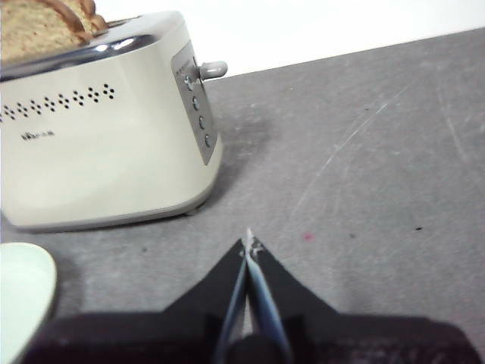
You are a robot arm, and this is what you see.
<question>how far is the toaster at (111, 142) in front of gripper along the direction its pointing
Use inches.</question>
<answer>About 7.1 inches.</answer>
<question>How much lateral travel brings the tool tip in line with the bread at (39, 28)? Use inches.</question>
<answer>Left 6.9 inches.</answer>
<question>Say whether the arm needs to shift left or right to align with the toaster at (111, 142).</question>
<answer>Left.</answer>
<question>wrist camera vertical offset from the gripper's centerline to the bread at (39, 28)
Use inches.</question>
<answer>Up 3.5 inches.</answer>
